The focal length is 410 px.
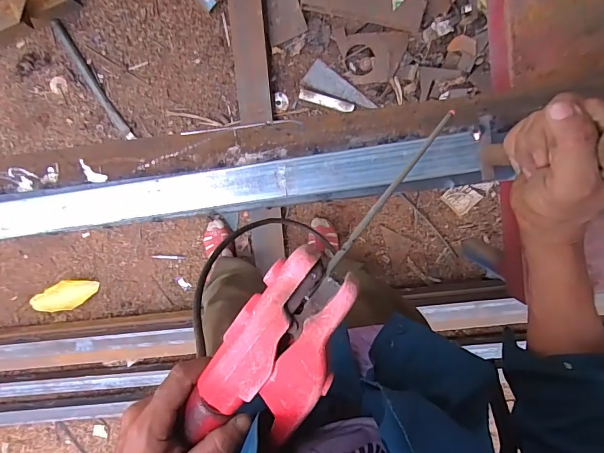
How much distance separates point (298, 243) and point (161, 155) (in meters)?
0.827

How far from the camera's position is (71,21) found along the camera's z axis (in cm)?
123.5

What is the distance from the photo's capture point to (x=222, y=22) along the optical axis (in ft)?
4.031

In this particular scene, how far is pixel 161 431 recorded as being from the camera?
0.927 feet

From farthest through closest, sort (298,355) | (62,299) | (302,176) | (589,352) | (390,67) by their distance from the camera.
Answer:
1. (62,299)
2. (390,67)
3. (302,176)
4. (589,352)
5. (298,355)

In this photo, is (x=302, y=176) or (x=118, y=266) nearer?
(x=302, y=176)

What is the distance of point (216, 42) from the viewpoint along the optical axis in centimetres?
124.1

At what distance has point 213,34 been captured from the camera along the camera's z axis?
4.066 ft

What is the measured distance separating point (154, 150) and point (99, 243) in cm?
99.7

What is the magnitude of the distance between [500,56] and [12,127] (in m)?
1.381

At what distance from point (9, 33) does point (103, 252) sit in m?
0.712

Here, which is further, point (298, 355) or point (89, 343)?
point (89, 343)

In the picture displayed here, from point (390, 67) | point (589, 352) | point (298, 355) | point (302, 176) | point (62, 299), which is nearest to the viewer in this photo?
point (298, 355)

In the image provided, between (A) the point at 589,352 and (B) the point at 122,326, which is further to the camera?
(B) the point at 122,326

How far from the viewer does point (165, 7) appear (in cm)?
123.1

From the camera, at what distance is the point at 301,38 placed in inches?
47.72

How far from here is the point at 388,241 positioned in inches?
50.99

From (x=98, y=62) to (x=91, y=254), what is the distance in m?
0.611

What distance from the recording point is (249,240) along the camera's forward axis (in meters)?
1.327

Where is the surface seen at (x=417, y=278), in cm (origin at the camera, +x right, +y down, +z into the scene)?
(36.6, 16.4, 130.2)

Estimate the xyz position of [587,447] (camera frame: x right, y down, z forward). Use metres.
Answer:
(0.209, 0.161, 0.299)

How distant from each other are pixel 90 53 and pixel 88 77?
2.83 inches

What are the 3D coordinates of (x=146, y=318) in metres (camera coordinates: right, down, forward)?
(-0.520, 0.305, 1.367)
